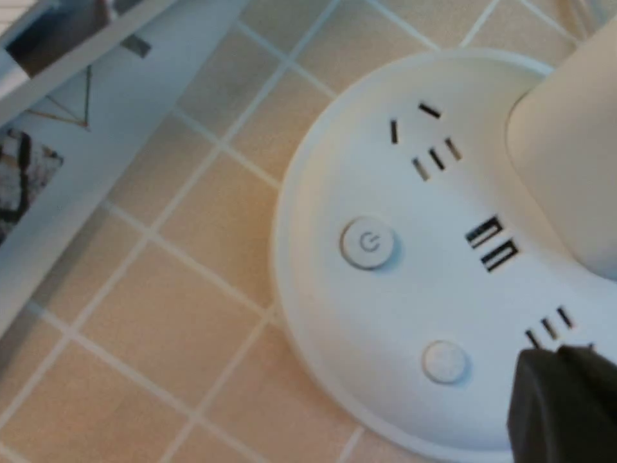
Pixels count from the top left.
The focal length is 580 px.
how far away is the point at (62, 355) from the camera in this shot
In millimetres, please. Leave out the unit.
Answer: 183
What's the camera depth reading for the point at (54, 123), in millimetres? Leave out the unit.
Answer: 190
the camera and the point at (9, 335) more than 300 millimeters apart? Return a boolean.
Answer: false
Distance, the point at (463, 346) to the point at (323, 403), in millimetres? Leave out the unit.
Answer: 52
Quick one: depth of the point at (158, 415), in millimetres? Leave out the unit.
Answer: 185
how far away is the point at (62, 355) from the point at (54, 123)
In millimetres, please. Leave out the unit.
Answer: 73
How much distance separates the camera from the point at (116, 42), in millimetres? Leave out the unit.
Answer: 172
